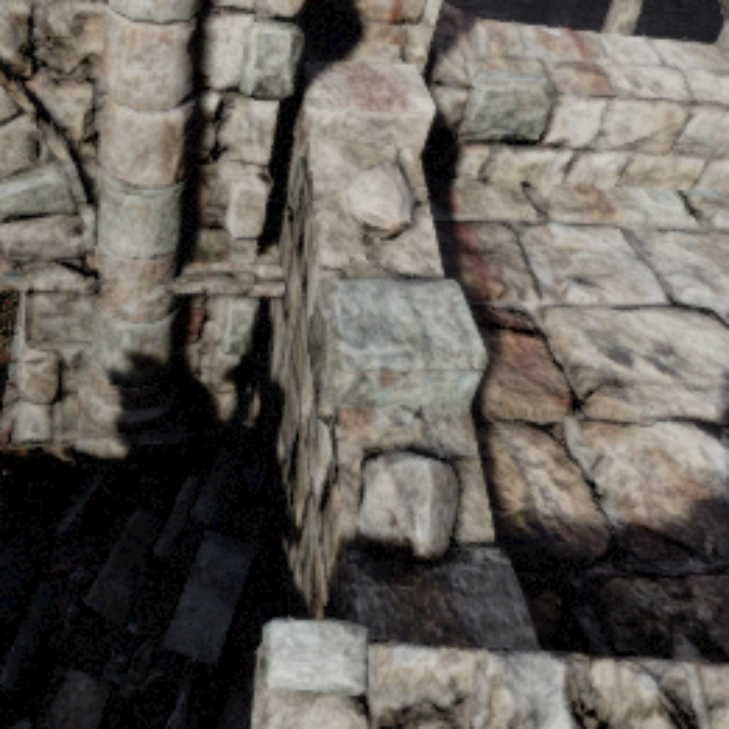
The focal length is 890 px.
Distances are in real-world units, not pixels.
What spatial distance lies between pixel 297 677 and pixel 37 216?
132 inches

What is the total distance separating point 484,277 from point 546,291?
42 centimetres

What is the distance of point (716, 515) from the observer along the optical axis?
5107 mm

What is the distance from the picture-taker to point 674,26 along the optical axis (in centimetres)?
1587

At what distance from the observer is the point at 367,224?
4.87 meters

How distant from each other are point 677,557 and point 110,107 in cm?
373

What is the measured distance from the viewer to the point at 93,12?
14.3 feet

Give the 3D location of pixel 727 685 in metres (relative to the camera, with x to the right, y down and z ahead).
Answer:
(1.08, 0.93, 3.10)

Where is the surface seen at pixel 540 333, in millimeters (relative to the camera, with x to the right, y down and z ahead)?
(1086, -248, 5870)

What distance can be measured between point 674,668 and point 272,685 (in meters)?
1.25

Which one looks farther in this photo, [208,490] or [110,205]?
[208,490]

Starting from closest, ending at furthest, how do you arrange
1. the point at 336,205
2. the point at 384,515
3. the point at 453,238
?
the point at 384,515 < the point at 336,205 < the point at 453,238

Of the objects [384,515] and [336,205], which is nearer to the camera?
[384,515]

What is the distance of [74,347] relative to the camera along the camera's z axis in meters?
6.05

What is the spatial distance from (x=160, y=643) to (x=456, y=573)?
249 cm

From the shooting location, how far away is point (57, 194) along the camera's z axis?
5097 mm

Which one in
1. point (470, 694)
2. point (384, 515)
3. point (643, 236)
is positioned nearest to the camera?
point (470, 694)

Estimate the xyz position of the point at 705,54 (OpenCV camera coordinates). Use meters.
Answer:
(2.78, -2.59, 7.33)

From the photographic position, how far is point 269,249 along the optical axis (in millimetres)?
5958

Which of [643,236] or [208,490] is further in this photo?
[643,236]

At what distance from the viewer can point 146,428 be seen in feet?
20.5

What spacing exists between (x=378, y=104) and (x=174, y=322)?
1.98 metres

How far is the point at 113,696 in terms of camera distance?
18.7ft
